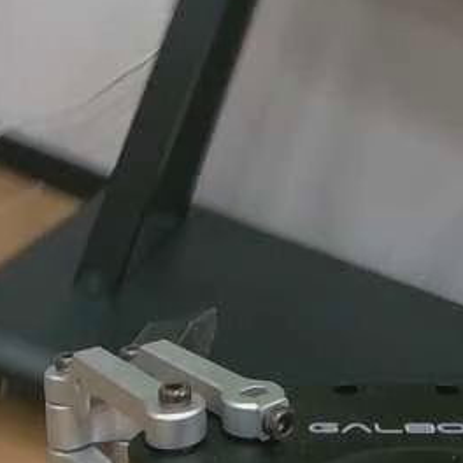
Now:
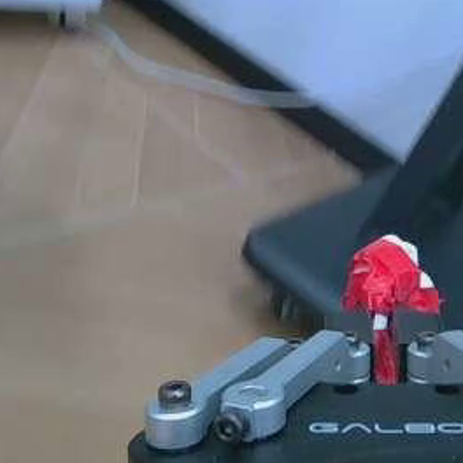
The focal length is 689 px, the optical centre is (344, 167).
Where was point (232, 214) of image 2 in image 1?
out of view
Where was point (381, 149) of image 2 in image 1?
[92, 171]
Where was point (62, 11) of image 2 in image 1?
out of view
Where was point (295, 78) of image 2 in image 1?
out of view
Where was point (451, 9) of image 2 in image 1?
[136, 10]
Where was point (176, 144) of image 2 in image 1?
out of view
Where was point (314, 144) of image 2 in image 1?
[15, 179]
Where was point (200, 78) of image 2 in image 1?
out of view
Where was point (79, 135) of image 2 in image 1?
out of view
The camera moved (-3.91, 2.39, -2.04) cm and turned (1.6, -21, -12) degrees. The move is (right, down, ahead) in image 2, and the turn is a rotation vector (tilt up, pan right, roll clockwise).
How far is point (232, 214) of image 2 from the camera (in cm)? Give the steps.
In image 1: out of view, so can't triangulate
Depth by eye ~ 81.0 cm
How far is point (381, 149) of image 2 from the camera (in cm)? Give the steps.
In image 1: (92, 171)
Lens distortion: small
Without the rotation = (92, 171) rotated by (-1.6, 21, 12) degrees = (356, 166)
Shift in x = 356 - 381 = -25 px
Pixels from centre = 356 - 344 = 12 px
Depth = (focal length * move right - pixels from centre * move ahead) / shift = (689 * (-3.91) - 12 * (-2.04)) / (-25) = (-2693.99 - (-24.48)) / (-25) = -2669.51 / (-25) = 106.8 cm
